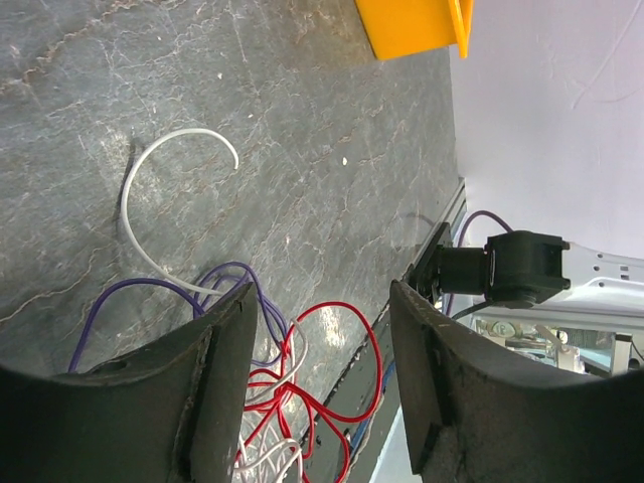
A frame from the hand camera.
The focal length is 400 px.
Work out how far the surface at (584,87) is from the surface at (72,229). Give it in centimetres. approximately 74.5 cm
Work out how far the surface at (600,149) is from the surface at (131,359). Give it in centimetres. approximately 78.9 cm
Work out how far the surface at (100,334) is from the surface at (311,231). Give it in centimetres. approximately 14.8 cm
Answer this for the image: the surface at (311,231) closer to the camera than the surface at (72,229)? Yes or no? no
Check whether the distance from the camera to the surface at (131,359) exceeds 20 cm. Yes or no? no
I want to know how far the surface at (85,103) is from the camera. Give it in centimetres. approximately 13.0 cm
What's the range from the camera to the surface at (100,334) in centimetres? approximately 13.5 cm
